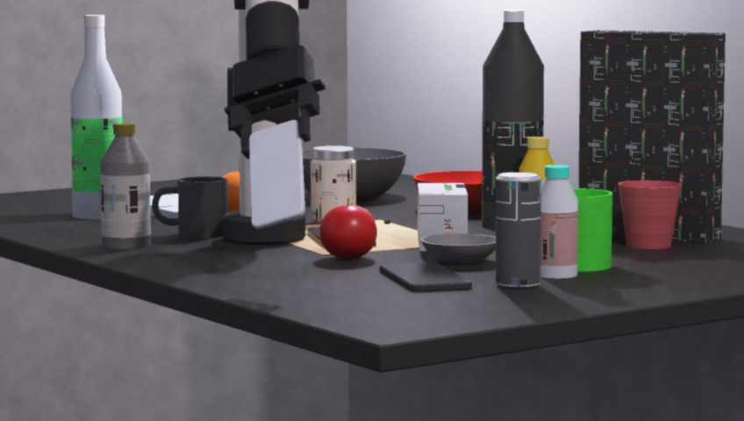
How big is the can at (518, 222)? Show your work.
Real size ≈ 13.7 cm
Opposite edges: (518, 173), (518, 288)
Size in the image = 288 − 173 = 115 px
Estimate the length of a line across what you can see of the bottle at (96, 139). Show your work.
Real size ≈ 30.2 cm
Opposite edges: (96, 15), (96, 218)
Size in the image = 218 − 15 = 203 px
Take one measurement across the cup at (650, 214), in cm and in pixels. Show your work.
Real size ≈ 7.1 cm
Opposite edges: (622, 214), (676, 214)
Size in the image = 676 − 622 = 54 px
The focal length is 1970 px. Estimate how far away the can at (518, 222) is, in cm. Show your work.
Distance = focal length × real size ÷ size in the image = 1970 × 13.7 ÷ 115 = 234.7 cm
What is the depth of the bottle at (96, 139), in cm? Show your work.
Distance = focal length × real size ÷ size in the image = 1970 × 30.2 ÷ 203 = 293.1 cm
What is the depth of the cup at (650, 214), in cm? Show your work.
Distance = focal length × real size ÷ size in the image = 1970 × 7.1 ÷ 54 = 259.0 cm
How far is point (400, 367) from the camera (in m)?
2.021
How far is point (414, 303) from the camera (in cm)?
223.6
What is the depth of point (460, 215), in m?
2.602
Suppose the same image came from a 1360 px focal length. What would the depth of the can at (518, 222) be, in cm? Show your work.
Distance = focal length × real size ÷ size in the image = 1360 × 13.7 ÷ 115 = 162.0 cm
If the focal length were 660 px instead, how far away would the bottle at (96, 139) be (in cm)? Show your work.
Distance = focal length × real size ÷ size in the image = 660 × 30.2 ÷ 203 = 98.2 cm
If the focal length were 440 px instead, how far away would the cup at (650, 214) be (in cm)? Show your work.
Distance = focal length × real size ÷ size in the image = 440 × 7.1 ÷ 54 = 57.9 cm
